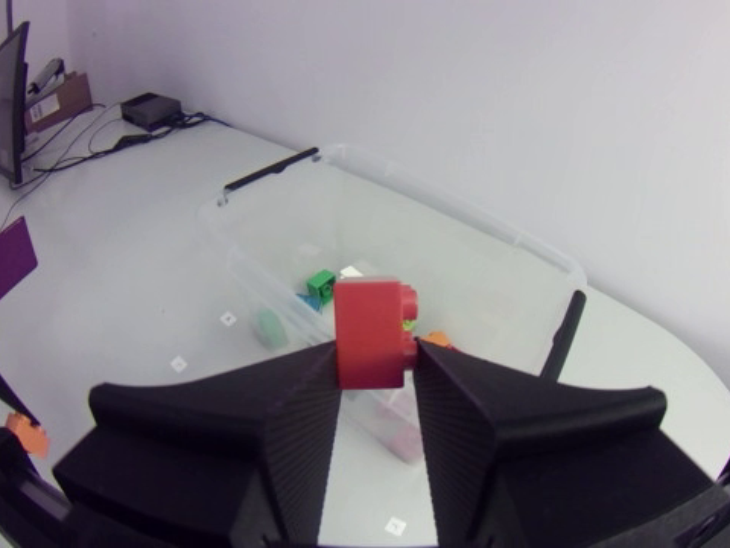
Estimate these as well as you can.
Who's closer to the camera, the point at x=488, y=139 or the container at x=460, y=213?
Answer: The container at x=460, y=213 is in front.
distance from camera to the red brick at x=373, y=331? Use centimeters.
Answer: I'd estimate 9.4 centimeters.
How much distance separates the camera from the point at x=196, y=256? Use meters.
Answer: Looks like 0.461 meters.
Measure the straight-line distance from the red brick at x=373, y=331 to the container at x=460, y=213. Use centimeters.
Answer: They're about 23.3 centimeters apart.
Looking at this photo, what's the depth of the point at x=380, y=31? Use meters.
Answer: 0.456 meters.
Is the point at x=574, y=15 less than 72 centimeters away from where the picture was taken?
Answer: yes
